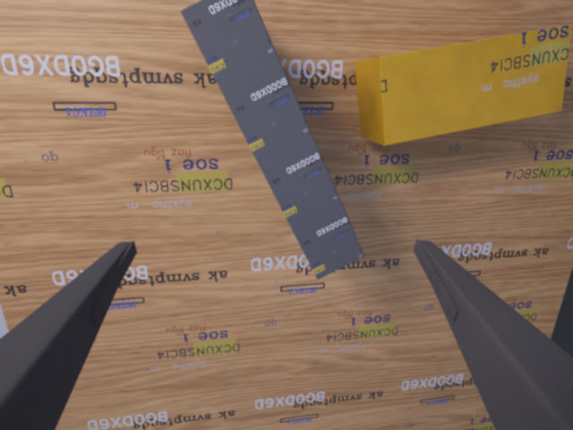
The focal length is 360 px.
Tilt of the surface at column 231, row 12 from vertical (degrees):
90
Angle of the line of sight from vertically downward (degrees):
22
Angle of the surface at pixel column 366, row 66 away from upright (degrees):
0
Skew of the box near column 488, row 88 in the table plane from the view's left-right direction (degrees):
9
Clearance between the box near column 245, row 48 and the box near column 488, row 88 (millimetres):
69
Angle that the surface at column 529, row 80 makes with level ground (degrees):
0
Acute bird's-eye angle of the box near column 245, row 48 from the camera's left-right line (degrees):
65
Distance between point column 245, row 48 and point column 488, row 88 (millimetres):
240
